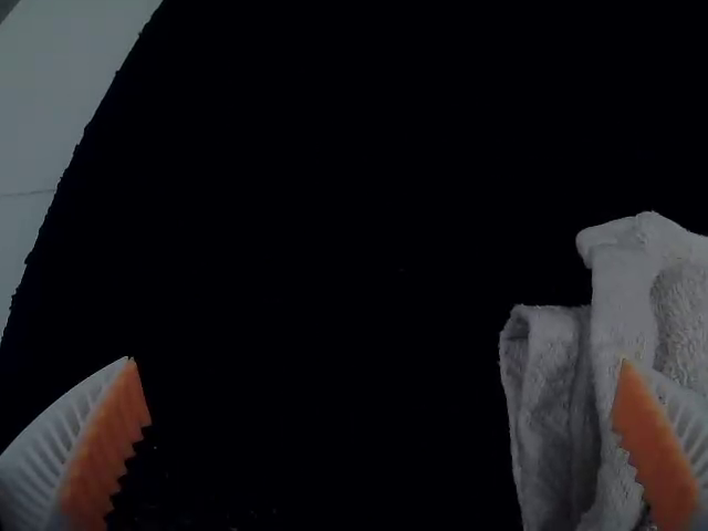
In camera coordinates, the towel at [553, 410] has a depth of 5.7 inches.
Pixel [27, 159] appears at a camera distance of 10.7 inches.
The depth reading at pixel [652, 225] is 7.1 inches.
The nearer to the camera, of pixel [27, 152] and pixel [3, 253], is pixel [3, 253].
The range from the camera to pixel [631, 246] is 7.1 inches.
